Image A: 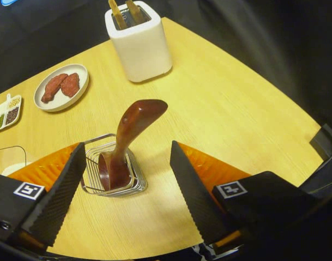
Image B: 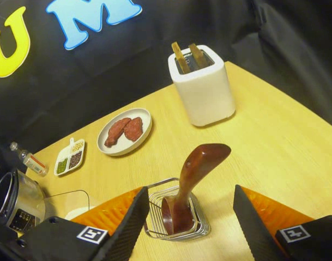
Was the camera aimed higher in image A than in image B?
no
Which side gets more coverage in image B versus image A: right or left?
left
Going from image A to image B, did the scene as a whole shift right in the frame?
yes
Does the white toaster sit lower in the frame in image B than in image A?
yes
